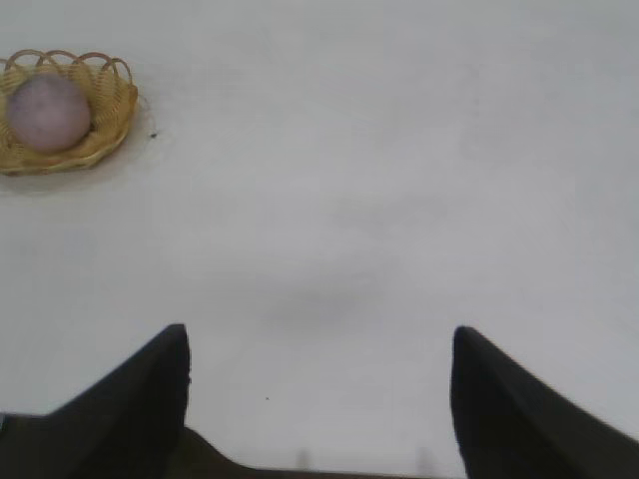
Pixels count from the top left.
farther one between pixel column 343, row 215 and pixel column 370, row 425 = pixel column 343, row 215
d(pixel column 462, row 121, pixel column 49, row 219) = 326 millimetres
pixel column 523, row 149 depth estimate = 390 millimetres
